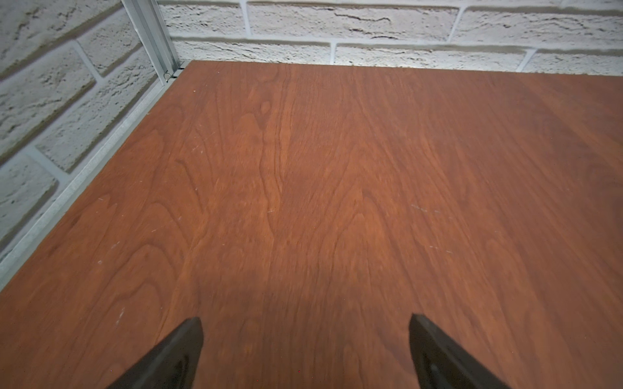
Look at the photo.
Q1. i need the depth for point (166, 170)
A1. 22.0 cm

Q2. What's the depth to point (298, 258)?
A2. 16.6 cm

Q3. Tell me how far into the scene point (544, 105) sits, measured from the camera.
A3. 28.7 cm

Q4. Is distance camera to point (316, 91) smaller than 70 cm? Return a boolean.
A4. true

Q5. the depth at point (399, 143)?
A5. 24.3 cm

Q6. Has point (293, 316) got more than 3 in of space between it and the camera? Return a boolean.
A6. true

